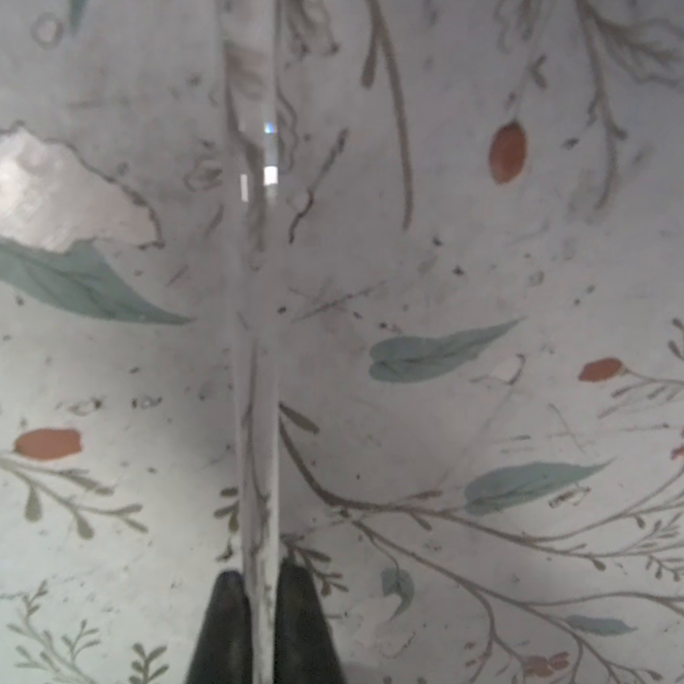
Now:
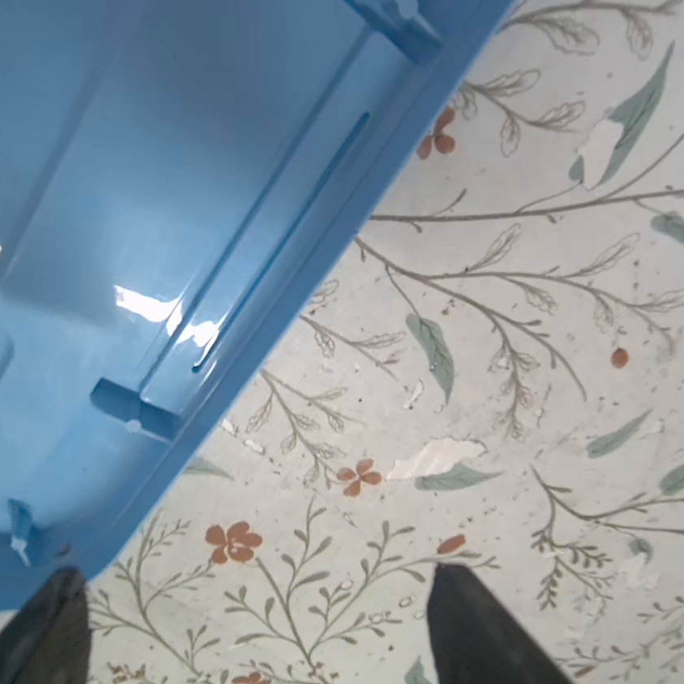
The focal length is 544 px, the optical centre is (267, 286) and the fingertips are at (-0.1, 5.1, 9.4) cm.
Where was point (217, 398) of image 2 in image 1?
out of view
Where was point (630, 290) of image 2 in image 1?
out of view
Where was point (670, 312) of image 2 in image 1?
[645, 88]
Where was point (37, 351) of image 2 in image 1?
out of view
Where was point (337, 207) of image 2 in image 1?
out of view
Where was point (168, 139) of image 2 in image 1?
out of view
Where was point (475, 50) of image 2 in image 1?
out of view
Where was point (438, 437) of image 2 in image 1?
[38, 130]
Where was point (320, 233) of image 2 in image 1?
out of view
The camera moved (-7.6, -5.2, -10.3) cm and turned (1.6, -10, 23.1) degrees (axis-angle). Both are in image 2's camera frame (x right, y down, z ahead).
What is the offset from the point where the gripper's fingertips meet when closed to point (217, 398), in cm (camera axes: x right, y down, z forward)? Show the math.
Same point in image 1: out of view, so can't triangulate
Depth ≈ 13.6 cm
Right of the camera ≈ -1.2 cm
Down from the camera ≈ 2.6 cm
From the fingertips = (right, down, depth) − fingertips = (-1.2, 2.6, 13.6) − (-0.1, 5.1, 9.4) = (-1.1, -2.5, 4.2) cm
Between the fingers? no
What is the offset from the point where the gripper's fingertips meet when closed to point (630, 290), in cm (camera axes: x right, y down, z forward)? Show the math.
Same point in image 1: out of view, so can't triangulate
Depth ≈ 16.2 cm
Right of the camera = (x − centre x) × depth / focal length = (630 − 267) × 16.2 / 544 = 10.8 cm
Down from the camera = (y − centre y) × depth / focal length = (290 − 286) × 16.2 / 544 = 0.1 cm
From the fingertips = (right, down, depth) − fingertips = (10.8, 0.1, 16.2) − (-0.1, 5.1, 9.4) = (10.9, -5.0, 6.8) cm
Between the fingers? no
